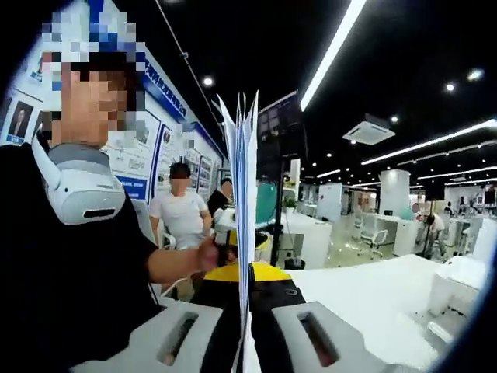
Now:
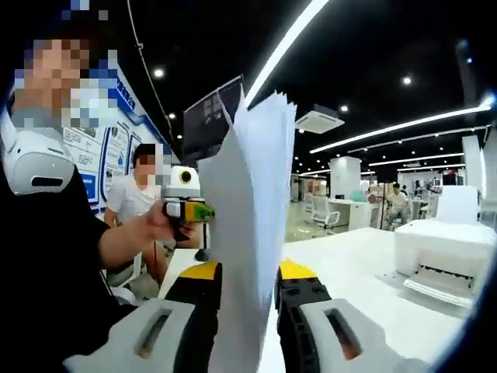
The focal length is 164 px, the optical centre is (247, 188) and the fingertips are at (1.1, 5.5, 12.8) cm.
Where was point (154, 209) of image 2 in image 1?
[206, 244]
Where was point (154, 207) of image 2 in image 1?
[206, 243]
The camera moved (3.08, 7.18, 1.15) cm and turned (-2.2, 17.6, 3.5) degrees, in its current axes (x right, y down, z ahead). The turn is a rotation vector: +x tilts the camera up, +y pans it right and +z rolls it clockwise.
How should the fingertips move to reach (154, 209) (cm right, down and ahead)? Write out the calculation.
Same point in image 1: (206, 244)
Lens distortion: large, but it has little effect on this depth
Corrected for the turn = (206, 244) rotated by (2.2, -17.6, -3.5) degrees = (151, 248)
Shift in y = 248 - 209 = 39 px
Pixels from centre = 248 - 188 = 60 px
Depth = (focal length * move down - pixels from centre * move ahead) / shift = (164 * 7.18 - 60 * 1.15) / 39 = (1177.52 - 69) / 39 = 1108.52 / 39 = 28.4 cm
Right of the camera ~ -18.3 cm
Down from the camera ~ 4.1 cm
From the fingertips = (right, down, depth) - fingertips = (-18.3, 4.1, 28.4) - (1.1, 5.5, 12.8) = (-19.4, -1.4, 15.6) cm
Between the fingers? no
